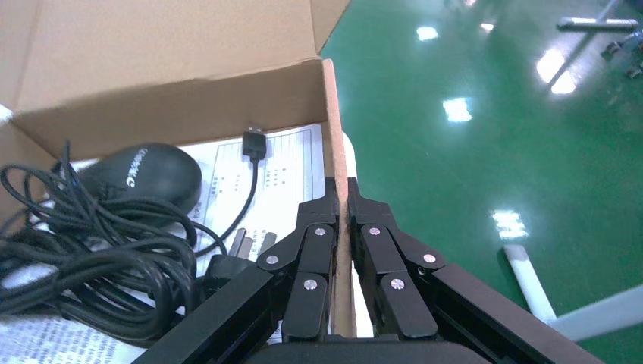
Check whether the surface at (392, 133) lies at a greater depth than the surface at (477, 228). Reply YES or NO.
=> YES
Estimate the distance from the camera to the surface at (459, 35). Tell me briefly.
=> Its depth is about 1.78 metres.
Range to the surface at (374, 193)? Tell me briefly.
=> Roughly 1.20 metres.
